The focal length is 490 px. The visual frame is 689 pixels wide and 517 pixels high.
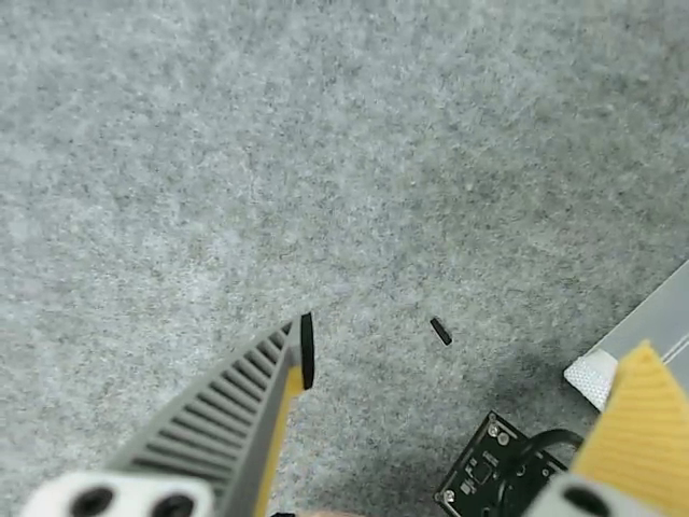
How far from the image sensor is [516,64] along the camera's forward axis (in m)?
0.17

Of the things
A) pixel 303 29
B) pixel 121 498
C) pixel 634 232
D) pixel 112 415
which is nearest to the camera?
pixel 121 498

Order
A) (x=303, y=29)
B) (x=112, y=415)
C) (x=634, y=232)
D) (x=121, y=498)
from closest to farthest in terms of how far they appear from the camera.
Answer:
(x=121, y=498), (x=303, y=29), (x=634, y=232), (x=112, y=415)

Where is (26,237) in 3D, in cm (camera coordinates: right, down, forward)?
(-11.4, -0.6, 18.2)

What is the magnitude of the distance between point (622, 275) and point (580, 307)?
0.064ft

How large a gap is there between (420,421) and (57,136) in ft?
0.58

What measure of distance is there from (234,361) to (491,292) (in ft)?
0.39

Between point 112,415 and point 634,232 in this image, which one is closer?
point 634,232

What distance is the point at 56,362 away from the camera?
0.647 feet

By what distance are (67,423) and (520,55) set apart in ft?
0.74

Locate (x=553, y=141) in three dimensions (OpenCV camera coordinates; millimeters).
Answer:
(78, -39, 173)

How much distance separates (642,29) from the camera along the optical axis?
0.16 meters

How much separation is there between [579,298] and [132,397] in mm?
183

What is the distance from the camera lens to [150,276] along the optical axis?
0.611ft

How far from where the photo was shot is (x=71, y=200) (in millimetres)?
178

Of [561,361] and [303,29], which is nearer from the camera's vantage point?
[303,29]

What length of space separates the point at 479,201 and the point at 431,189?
1.9cm

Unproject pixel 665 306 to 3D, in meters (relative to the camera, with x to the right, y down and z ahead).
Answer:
(0.126, 0.020, 0.184)

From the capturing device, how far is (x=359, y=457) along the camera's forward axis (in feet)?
0.69

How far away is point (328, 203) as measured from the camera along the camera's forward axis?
17.8 centimetres

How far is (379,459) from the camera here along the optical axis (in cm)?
21.2

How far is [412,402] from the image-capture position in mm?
203

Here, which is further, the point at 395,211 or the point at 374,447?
the point at 374,447
